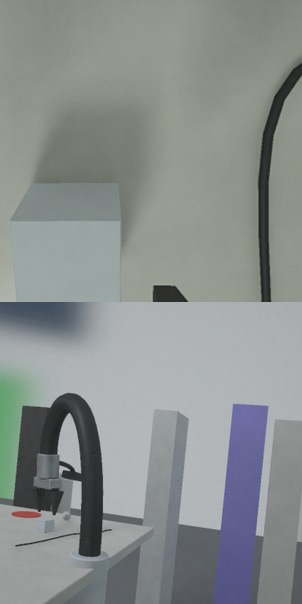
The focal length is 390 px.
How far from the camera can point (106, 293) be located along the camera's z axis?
0.14 m

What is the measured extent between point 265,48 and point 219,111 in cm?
3.0

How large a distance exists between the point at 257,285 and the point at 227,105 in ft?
0.28

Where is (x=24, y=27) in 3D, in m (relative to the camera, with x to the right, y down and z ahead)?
(-0.048, -0.047, 0.144)

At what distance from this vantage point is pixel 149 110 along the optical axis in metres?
0.16

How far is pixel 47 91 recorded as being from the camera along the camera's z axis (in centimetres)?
15.1

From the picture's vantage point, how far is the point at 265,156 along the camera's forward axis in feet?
0.53

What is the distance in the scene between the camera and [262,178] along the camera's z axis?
16.5cm

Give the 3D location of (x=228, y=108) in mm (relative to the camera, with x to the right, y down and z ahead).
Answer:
(31, -17, 160)

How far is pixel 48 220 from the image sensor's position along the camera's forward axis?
126mm

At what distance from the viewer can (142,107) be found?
6.16 inches

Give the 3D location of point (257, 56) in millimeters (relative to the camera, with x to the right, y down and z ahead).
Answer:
(41, -37, 156)

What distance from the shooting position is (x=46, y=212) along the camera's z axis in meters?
0.13

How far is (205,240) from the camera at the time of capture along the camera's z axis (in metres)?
0.17
